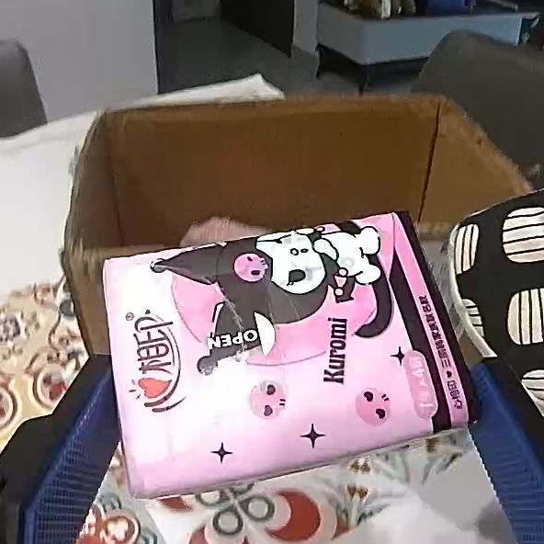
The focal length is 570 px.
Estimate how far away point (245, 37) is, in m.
3.319
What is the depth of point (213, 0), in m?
3.546
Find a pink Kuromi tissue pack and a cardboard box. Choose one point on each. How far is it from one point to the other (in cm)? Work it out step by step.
Pink Kuromi tissue pack: at (274, 354), depth ≈ 10.9 cm
Cardboard box: at (274, 163), depth ≈ 37.4 cm
Offset in the image plane ≈ 6.4 cm
Depth offset = 37.4 - 10.9 = 26.5 cm
Distance = sqrt(offset in the image plane^2 + depth offset^2) = sqrt(6.4^2 + 26.5^2) = 27.3 cm
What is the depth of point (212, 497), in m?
0.287
